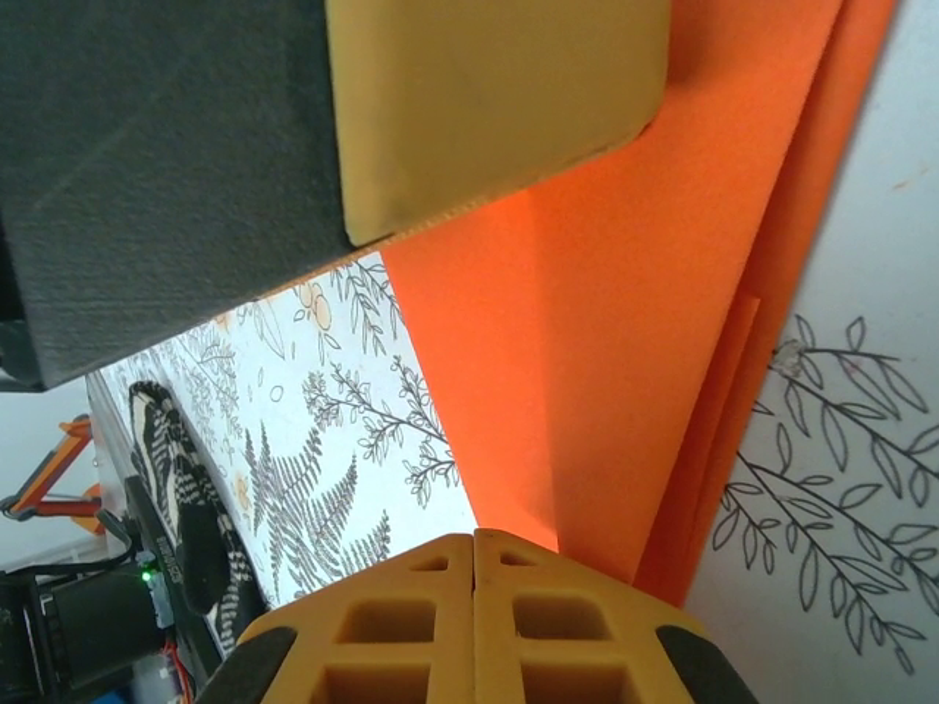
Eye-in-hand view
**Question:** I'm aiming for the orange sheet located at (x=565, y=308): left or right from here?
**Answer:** I'm going with right.

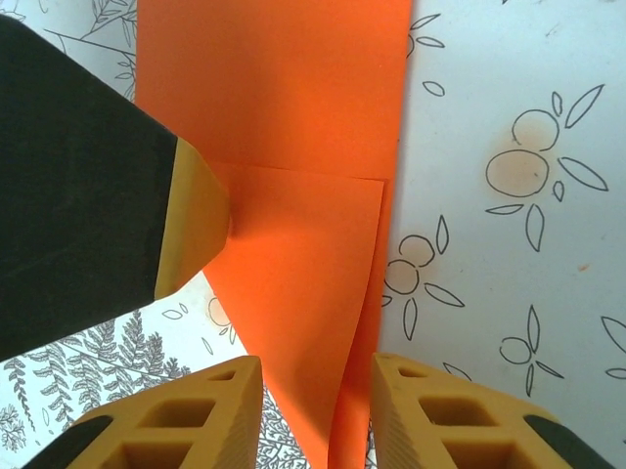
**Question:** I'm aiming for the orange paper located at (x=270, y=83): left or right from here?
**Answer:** I'm going with left.

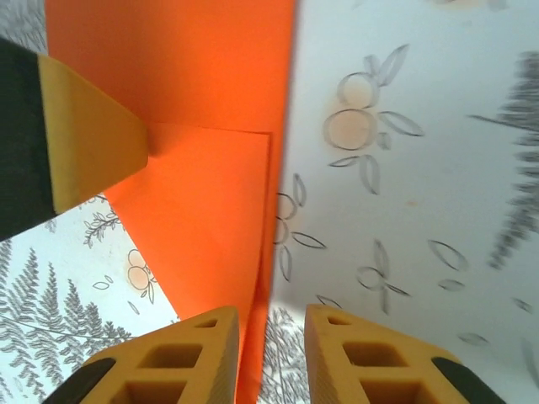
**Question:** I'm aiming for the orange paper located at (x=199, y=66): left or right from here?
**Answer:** I'm going with left.

